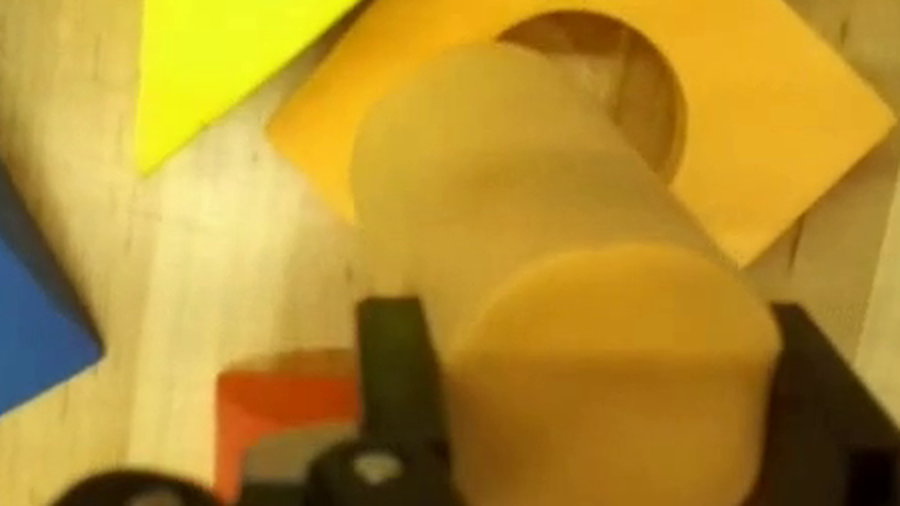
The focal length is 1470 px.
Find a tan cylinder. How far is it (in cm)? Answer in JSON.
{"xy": [603, 325], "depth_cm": 14.8}
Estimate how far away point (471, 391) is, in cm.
15.0
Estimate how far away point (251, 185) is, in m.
0.278
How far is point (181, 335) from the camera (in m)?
0.286
